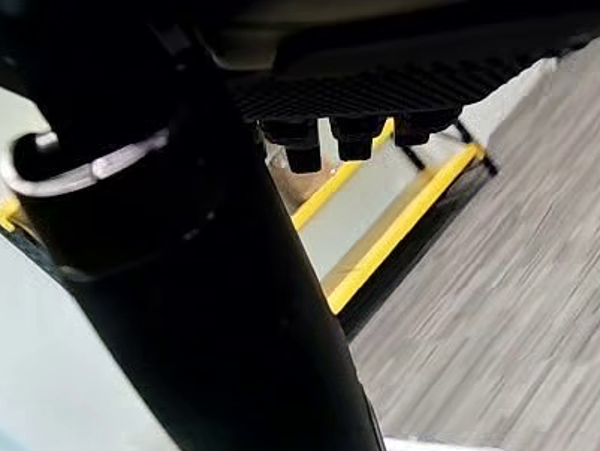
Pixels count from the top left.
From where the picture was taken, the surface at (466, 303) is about 142.7 centimetres away.
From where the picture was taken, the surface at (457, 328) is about 135.2 centimetres away.
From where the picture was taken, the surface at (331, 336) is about 6.5 centimetres away.
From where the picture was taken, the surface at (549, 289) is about 118.4 centimetres away.
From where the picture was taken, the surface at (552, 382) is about 92.6 centimetres away.
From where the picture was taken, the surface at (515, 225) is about 161.2 centimetres away.
